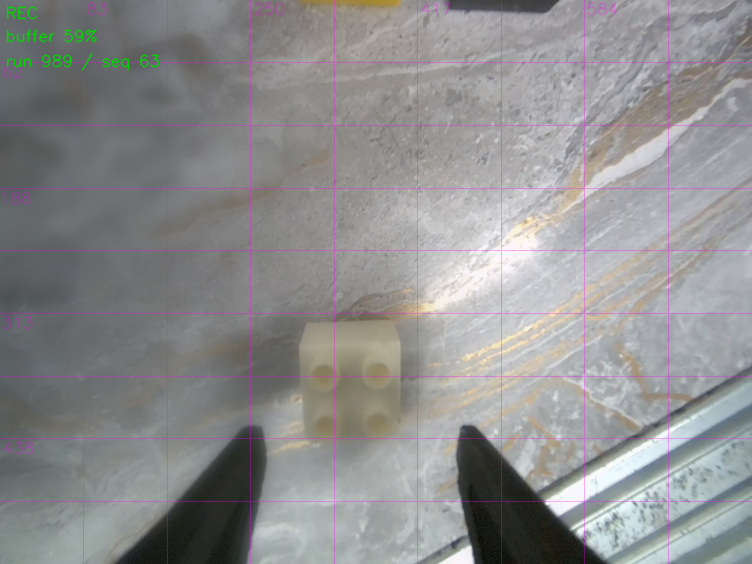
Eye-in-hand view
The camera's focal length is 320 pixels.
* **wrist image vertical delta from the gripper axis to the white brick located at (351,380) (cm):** up 1
